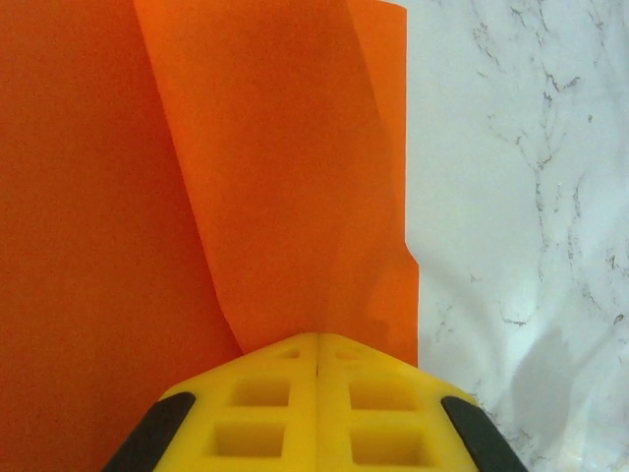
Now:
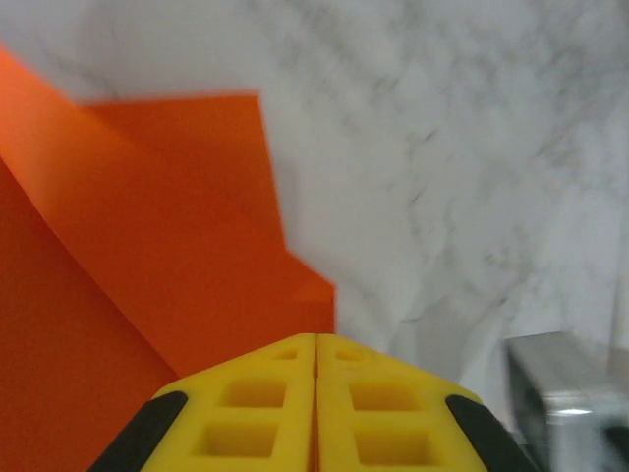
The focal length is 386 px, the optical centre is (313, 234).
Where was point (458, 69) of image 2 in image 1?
[618, 1]
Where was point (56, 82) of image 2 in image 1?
out of view
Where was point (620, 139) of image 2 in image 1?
out of view
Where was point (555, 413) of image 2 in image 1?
out of view
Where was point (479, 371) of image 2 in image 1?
[583, 400]
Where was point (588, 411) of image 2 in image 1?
out of view
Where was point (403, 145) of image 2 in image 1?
[542, 85]
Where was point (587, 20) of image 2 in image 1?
out of view
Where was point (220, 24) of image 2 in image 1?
out of view
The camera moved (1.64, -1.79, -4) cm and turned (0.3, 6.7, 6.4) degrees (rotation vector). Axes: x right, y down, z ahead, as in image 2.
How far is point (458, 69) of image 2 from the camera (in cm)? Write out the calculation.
Match in image 1: (618, 1)
Lens distortion: small
Corrected for the turn = (618, 1) rotated by (-0.3, -6.7, -6.4) degrees = (525, -6)
Parallax in y = -6 − 69 = -75 px
Pixels from centre = -6 − 234 = -240 px
Depth = (focal length × move down − pixels from centre × move ahead) / parallax = (386 × (-1.79) − (-240) × (-4)) / (-75) = (-690.94 − 960) / (-75) = -1650.94 / (-75) = 22.0 cm
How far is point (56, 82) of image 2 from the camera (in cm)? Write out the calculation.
Match in image 1: out of view, so can't triangulate
Depth by eye ≈ 9.2 cm
